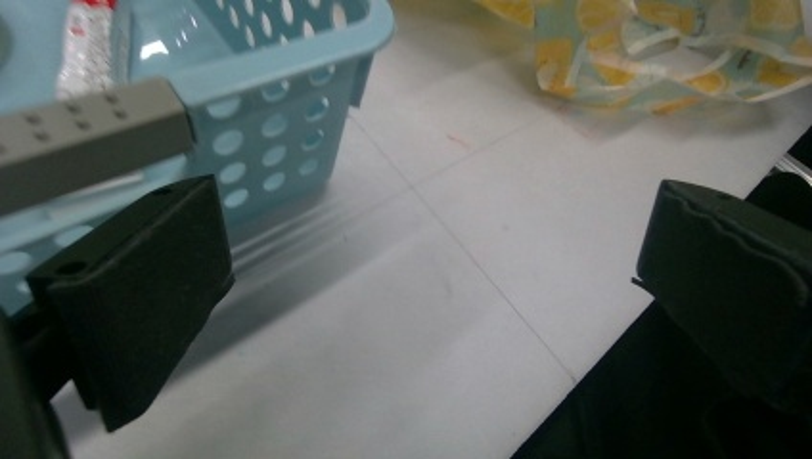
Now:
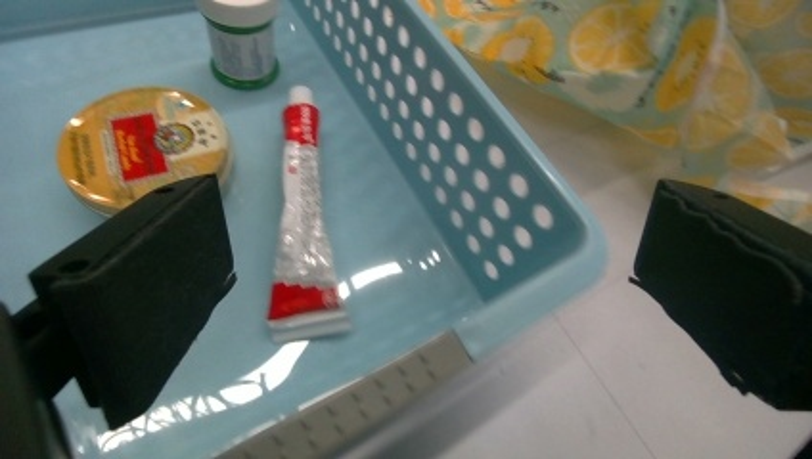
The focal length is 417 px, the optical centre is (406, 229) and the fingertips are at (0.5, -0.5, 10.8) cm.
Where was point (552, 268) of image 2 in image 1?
[317, 34]
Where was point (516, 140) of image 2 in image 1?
out of view
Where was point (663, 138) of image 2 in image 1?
[521, 12]
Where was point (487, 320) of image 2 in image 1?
[214, 70]
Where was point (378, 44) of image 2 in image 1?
out of view
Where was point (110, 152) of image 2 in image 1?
out of view
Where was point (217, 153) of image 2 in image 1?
out of view
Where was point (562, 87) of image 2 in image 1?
out of view
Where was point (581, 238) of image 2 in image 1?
[363, 14]
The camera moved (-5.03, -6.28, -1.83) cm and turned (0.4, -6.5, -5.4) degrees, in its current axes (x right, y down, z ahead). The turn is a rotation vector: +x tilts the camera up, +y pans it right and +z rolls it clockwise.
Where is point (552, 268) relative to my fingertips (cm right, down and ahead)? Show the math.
Same point in image 1: (317, 34)
Lens distortion: small
Without the rotation = (317, 34) rotated by (-0.4, 6.5, 5.4) degrees = (384, 35)
Parallax in y = 35 - 268 = -233 px
Pixels from centre = 35 - 229 = -194 px
Depth = (focal length · move down - pixels from centre · move ahead) / parallax = (417 · (-6.28) - (-194) · (-1.83)) / (-233) = (-2618.76 - 355.02) / (-233) = -2973.78 / (-233) = 12.8 cm
Right of the camera = (x - centre x) · depth / focal length = (552 - 406) · 12.8 / 417 = 4.5 cm
Down from the camera = (y - centre y) · depth / focal length = (268 - 229) · 12.8 / 417 = 1.2 cm
From the fingertips = (right, down, depth) - fingertips = (4.5, 1.2, 12.8) - (0.5, -0.5, 10.8) = (4.0, 1.7, 2.0) cm
If I closed now, would that point be between the fingertips? no
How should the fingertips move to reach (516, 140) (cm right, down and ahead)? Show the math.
Same point in image 1: out of view, so can't triangulate
Estimated depth ≈ 15.1 cm
Right of the camera = (x - centre x) · depth / focal length = (516 - 406) · 15.1 / 417 = 4.0 cm
Down from the camera = (y - centre y) · depth / focal length = (140 - 229) · 15.1 / 417 = -3.2 cm
From the fingertips = (right, down, depth) - fingertips = (4.0, -3.2, 15.1) - (0.5, -0.5, 10.8) = (3.5, -2.7, 4.3) cm
If I closed now, would that point be between the fingertips? no
